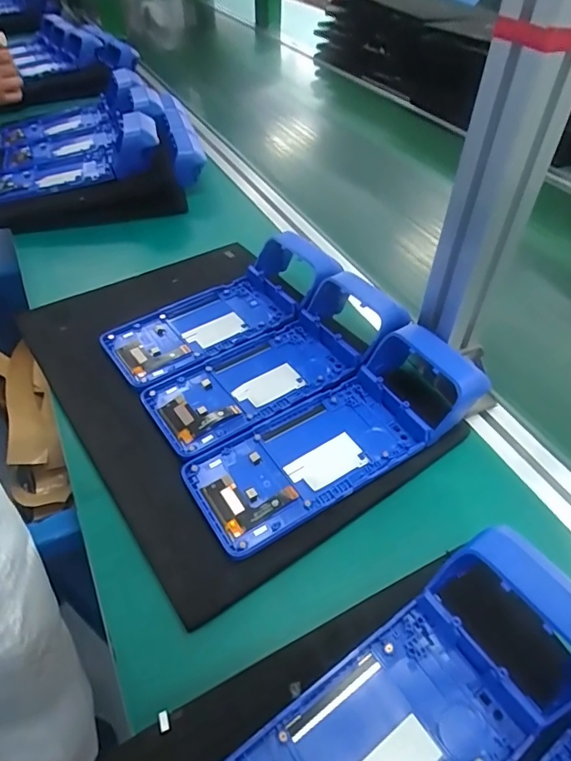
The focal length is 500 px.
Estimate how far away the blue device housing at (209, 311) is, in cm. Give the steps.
Edge pixels: (120, 372), (325, 253)
Real span ≈ 21.7 cm
Apparent span = √((325 − 120)² + (372 − 253)²) = 237 px
Depth = focal length × real span / apparent span = 500 × 21.7 / 237 = 45.8 cm
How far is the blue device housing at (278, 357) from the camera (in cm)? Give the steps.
Edge pixels: (163, 436), (388, 296)
Real span ≈ 21.4 cm
Apparent span = √((388 − 163)² + (436 − 296)²) = 265 px
Depth = focal length × real span / apparent span = 500 × 21.4 / 265 = 40.4 cm
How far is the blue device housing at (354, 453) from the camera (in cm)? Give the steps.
Edge pixels: (206, 520), (463, 356)
Real span ≈ 21.7 cm
Apparent span = √((463 − 206)² + (520 − 356)²) = 305 px
Depth = focal length × real span / apparent span = 500 × 21.7 / 305 = 35.6 cm
